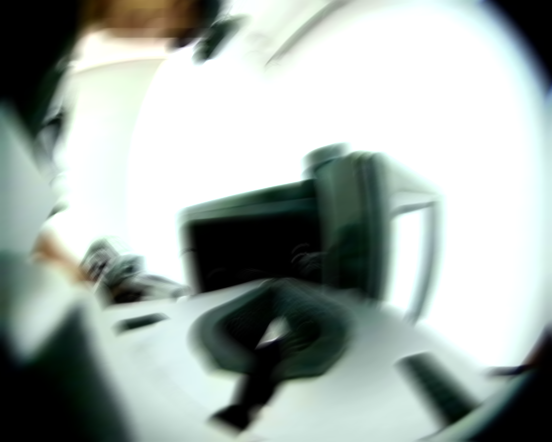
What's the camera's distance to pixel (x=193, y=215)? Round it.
About 24 cm.

